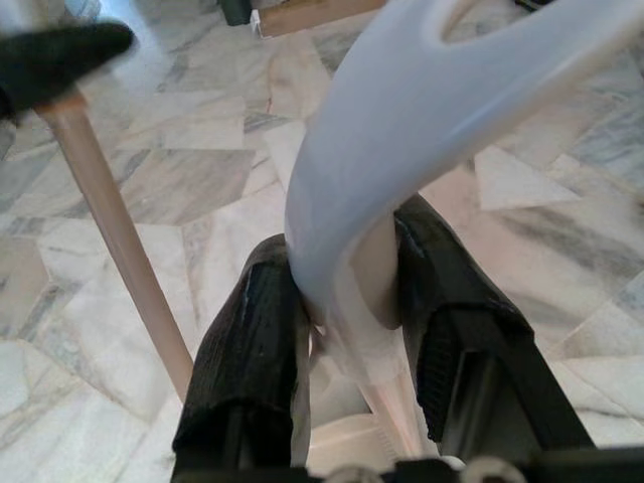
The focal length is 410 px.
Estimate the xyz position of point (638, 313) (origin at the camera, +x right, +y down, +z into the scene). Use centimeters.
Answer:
(57.6, 14.3, 73.1)

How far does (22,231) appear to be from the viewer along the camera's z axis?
1.236 meters

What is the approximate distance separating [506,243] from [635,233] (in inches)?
9.79

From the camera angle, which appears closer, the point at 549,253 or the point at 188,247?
the point at 549,253

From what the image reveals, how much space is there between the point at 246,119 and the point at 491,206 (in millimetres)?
807

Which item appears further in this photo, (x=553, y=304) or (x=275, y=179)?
(x=275, y=179)

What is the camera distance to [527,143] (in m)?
0.993

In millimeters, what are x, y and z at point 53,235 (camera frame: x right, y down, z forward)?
(-807, 3, 1196)

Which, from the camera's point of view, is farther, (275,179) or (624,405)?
(275,179)

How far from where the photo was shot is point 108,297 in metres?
1.017

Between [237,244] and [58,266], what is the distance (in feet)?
1.776

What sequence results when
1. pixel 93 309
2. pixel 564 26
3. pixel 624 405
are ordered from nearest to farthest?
pixel 564 26 → pixel 624 405 → pixel 93 309

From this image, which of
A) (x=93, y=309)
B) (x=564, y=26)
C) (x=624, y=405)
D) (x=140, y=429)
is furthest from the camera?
(x=93, y=309)

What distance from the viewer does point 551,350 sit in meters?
0.725

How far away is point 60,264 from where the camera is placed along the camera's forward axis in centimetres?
112.4

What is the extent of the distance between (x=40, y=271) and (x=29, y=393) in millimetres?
360

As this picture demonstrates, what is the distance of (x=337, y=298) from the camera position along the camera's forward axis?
2.86 inches

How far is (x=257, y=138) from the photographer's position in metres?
1.236

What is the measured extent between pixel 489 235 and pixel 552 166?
24.6cm

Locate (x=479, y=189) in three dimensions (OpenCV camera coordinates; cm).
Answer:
(37.0, -10.8, 94.8)

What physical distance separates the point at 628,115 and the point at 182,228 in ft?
3.812

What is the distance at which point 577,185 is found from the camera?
0.900m

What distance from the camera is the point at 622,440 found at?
24.77 inches
